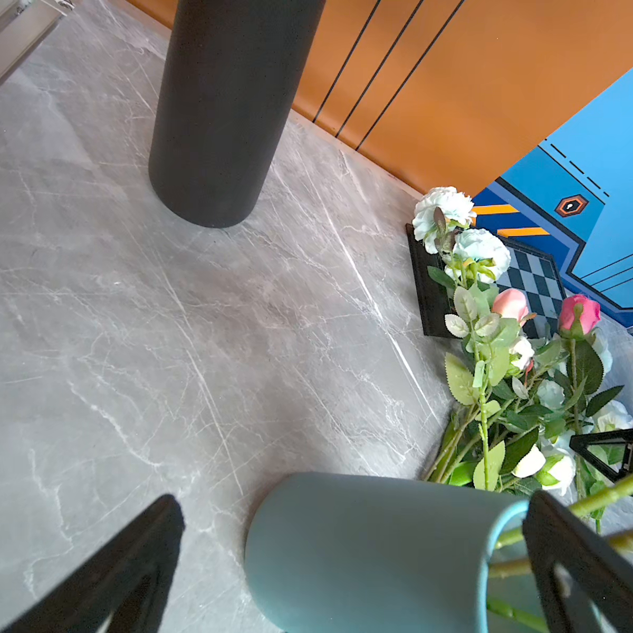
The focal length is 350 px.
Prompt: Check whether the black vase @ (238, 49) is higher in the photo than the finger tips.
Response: Yes.

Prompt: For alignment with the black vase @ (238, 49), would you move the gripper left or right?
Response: Left, as far as I can tell.

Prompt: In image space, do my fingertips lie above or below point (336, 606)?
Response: In the picture, the fingertips are above point (336, 606).

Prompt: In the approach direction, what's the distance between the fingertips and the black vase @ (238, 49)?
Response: 194 mm.

